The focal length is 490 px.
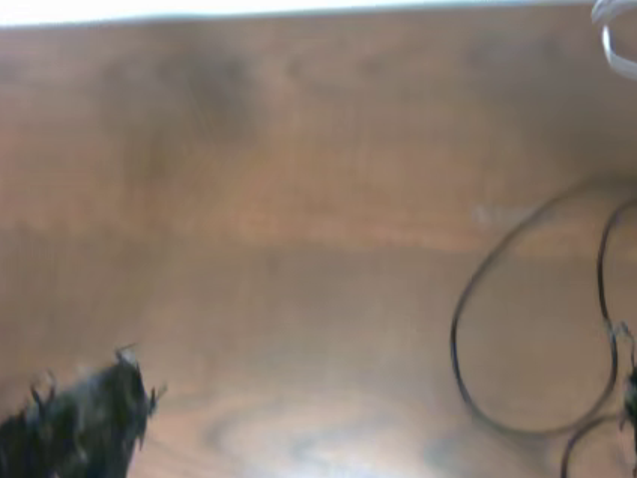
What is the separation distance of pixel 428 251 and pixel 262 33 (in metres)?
0.406

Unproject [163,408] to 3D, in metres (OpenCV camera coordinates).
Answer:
(-0.172, 0.189, 0.573)

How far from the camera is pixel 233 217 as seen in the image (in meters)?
0.623

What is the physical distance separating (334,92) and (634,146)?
369 mm

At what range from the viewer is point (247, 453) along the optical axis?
530mm

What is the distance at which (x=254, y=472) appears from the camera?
20.53 inches

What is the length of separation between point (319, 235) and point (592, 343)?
31.7cm

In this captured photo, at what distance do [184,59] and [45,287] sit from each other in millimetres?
366

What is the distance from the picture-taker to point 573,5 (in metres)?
0.582

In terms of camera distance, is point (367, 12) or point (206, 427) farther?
point (367, 12)

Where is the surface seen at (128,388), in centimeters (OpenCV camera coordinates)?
(-3.5, 2.8, 9.5)

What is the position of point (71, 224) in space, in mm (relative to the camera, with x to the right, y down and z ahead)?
(-328, -20, 689)

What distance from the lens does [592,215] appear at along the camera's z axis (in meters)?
0.500

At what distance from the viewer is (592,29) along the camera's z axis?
0.565 metres

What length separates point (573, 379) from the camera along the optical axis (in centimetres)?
45.9

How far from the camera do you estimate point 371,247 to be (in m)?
0.560

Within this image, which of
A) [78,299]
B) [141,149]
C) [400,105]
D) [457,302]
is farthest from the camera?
[141,149]

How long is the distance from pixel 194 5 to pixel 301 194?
0.365 metres

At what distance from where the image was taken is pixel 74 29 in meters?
0.813

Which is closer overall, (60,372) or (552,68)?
(552,68)

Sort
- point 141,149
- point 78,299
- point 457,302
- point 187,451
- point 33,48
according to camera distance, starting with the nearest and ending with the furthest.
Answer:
point 457,302 → point 187,451 → point 78,299 → point 141,149 → point 33,48

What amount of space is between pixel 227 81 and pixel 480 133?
1.170ft
